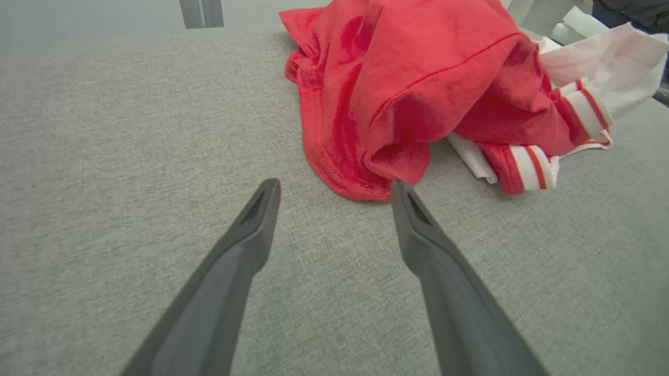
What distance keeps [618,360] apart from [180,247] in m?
0.23

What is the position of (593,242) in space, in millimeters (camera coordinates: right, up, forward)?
(171, -36, 183)

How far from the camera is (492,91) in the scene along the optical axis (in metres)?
0.14

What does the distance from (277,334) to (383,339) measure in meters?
0.05

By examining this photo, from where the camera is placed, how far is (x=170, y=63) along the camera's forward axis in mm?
226

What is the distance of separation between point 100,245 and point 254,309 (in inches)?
3.03

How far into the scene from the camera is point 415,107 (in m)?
0.12

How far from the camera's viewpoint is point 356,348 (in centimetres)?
12.0

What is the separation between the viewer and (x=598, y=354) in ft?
0.47

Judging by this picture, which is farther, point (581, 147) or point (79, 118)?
point (581, 147)

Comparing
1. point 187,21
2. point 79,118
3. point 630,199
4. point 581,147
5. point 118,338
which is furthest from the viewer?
point 187,21

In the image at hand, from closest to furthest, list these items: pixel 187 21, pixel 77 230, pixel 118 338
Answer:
pixel 118 338, pixel 77 230, pixel 187 21

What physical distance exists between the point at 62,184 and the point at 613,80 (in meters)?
0.35

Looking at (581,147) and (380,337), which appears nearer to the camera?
(380,337)

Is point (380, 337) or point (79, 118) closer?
point (380, 337)

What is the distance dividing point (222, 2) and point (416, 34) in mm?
571

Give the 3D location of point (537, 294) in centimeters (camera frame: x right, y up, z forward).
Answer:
(11.0, -5.8, 15.2)

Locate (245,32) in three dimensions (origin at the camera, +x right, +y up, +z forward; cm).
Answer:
(-10.0, 17.6, 30.0)

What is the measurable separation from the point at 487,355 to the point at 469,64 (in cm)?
11.2

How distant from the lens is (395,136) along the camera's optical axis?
5.62 inches

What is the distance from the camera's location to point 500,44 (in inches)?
4.71

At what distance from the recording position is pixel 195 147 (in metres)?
0.17

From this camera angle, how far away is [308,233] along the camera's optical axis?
0.14 meters
